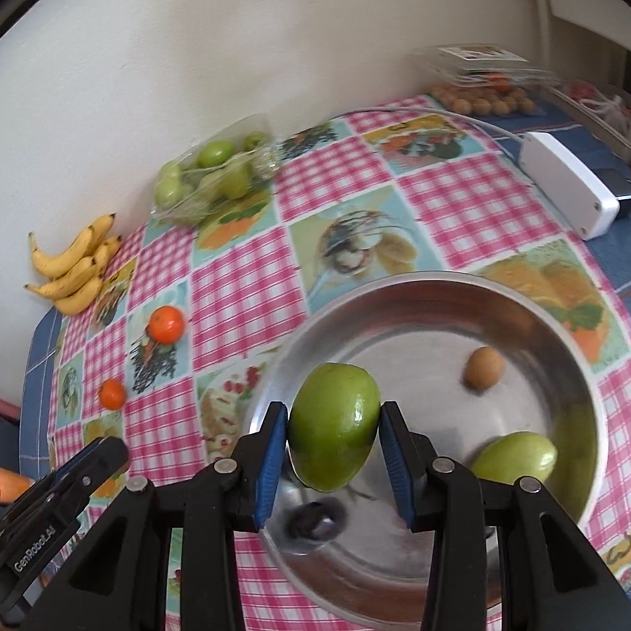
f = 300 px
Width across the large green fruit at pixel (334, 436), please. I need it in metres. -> My estimate is 0.034 metres.
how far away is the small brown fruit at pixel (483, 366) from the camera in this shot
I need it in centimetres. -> Looks like 16.8 centimetres.
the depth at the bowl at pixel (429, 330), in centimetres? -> Its depth is about 20.4 centimetres.
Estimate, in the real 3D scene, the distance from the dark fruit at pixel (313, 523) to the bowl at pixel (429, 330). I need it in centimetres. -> The distance is about 15.3 centimetres.
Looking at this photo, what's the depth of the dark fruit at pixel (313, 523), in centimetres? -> About 16.1 centimetres.
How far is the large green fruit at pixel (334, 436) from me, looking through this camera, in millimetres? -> It's about 103 millimetres away.
